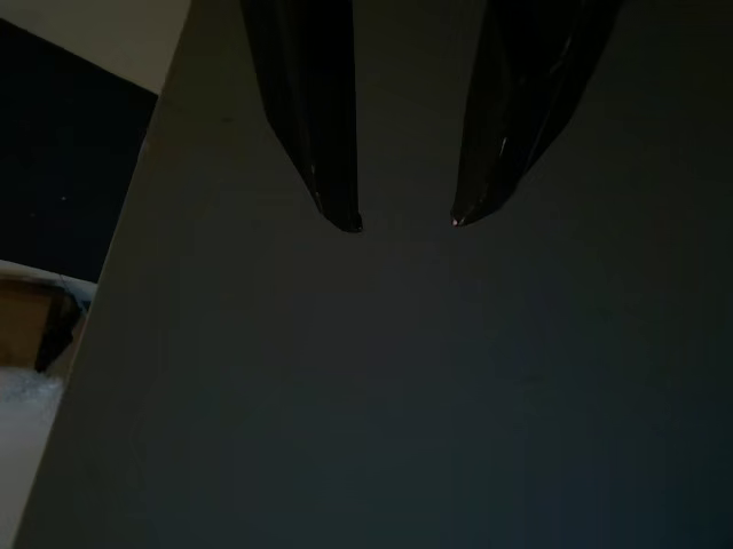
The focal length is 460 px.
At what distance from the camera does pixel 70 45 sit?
862 millimetres
